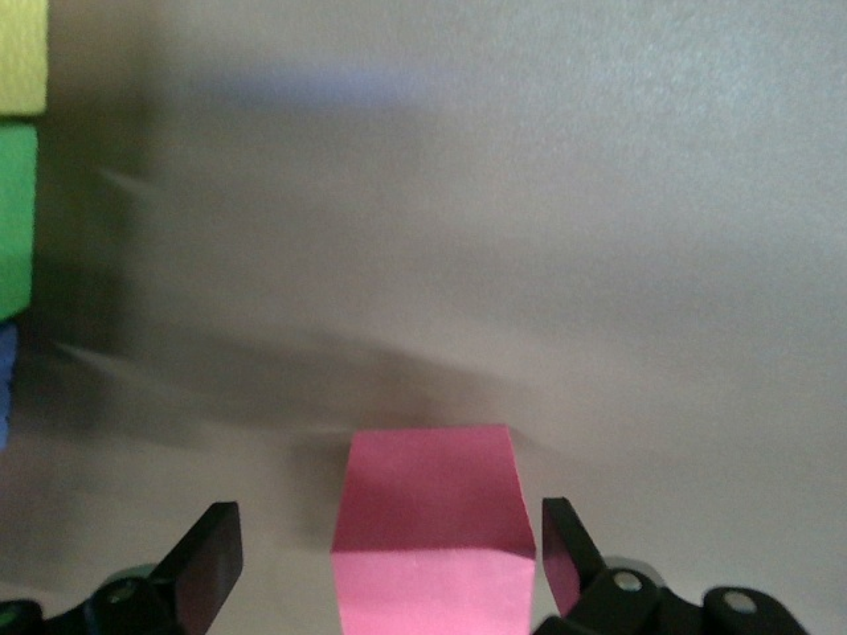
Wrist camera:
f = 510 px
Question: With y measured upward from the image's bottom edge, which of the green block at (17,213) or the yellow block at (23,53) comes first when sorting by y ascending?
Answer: the green block

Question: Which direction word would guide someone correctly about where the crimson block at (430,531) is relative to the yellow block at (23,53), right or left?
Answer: right

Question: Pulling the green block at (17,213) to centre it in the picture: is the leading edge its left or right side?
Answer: right

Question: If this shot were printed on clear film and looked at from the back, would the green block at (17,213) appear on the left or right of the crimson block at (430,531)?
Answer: right

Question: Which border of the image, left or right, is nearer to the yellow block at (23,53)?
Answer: left

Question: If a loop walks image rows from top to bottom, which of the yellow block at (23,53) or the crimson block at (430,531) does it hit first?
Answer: the yellow block

